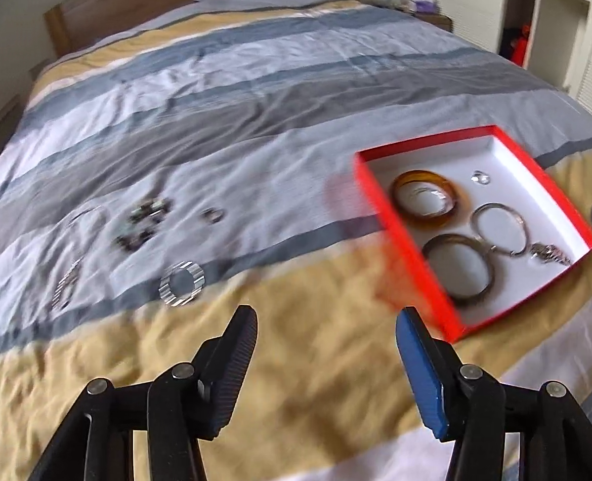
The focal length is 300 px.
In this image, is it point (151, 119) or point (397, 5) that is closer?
point (151, 119)

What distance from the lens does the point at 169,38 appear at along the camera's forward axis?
0.998 meters

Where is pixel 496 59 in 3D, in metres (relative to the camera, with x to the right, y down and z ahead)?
(0.521, -0.486, 0.571)

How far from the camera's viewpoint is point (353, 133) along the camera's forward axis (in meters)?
0.385

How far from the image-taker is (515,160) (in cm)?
29.9

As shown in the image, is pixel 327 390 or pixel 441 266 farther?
pixel 441 266

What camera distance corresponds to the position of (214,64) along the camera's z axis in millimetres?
683

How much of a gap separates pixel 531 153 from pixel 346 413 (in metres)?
0.408

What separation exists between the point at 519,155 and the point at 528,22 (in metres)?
1.658

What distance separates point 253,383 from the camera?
0.655 feet

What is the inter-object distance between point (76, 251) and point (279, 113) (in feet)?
1.165

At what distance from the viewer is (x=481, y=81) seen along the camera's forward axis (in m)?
0.477

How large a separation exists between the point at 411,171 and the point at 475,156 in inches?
4.23

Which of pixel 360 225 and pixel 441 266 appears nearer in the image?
pixel 441 266

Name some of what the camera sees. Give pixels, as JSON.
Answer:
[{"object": "flat ribbed silver ring", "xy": [182, 284]}, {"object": "small dark ring", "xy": [214, 215]}]

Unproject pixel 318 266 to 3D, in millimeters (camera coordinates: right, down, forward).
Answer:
(20, 23, 268)

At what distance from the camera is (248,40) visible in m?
0.797

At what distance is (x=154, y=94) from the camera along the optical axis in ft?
1.959
